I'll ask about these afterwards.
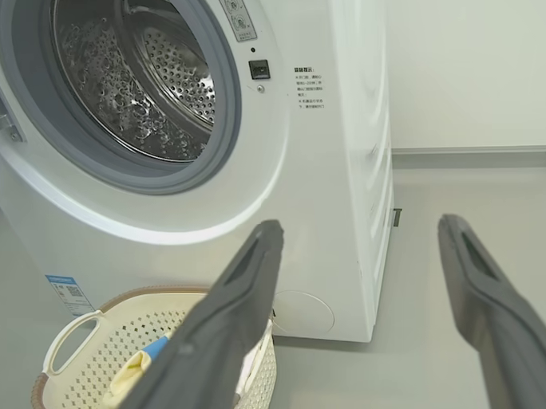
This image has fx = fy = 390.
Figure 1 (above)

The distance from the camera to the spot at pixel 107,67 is 69cm.
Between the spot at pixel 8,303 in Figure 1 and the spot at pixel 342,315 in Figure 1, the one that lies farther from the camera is the spot at pixel 8,303 in Figure 1.
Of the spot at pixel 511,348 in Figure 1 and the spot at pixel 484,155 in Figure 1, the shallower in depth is the spot at pixel 511,348 in Figure 1.
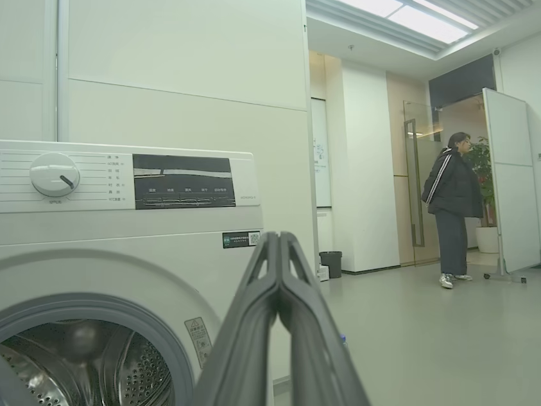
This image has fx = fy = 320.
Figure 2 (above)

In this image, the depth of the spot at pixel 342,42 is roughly 313cm.
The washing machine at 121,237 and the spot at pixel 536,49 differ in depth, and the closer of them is the washing machine at 121,237.
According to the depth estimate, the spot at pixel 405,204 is 360cm from the camera.
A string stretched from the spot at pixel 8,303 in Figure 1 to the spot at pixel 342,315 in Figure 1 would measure 76cm.
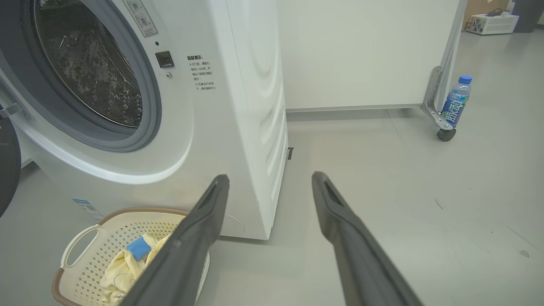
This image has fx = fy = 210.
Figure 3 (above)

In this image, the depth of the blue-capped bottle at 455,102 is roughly 77cm.
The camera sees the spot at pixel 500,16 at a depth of 175cm.
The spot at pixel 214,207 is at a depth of 8cm.
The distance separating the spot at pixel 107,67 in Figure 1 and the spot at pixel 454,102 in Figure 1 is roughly 78cm.
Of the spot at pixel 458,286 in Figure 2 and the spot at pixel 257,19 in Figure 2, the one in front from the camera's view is the spot at pixel 257,19 in Figure 2.
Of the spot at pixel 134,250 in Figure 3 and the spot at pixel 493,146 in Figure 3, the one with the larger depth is the spot at pixel 493,146 in Figure 3.
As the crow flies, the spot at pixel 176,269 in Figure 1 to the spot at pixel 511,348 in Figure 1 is 62cm.
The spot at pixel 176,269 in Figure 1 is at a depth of 66cm.
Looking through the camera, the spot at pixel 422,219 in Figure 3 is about 54cm away.
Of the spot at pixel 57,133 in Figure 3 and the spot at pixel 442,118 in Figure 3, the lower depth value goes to the spot at pixel 57,133 in Figure 3.
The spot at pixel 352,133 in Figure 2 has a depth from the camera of 338cm.
